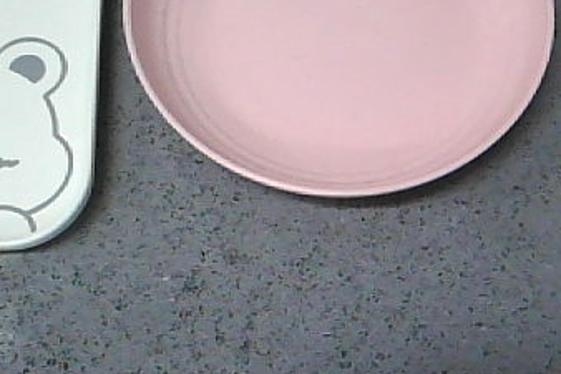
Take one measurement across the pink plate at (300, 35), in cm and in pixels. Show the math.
Actual size ≈ 19.4 cm
Endpoints: (126, 35), (551, 35)
Size in pixels = 551 − 126 = 425 px
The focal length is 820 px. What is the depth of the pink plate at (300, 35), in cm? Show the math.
Distance = focal length × actual size / size in pixels = 820 × 19.4 / 425 = 37.4 cm
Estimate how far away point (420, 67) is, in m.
0.394
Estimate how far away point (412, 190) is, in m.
0.378
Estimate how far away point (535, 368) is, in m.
0.350
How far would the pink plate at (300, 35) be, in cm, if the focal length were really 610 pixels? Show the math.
Distance = focal length × actual size / size in pixels = 610 × 19.4 / 425 = 27.8 cm
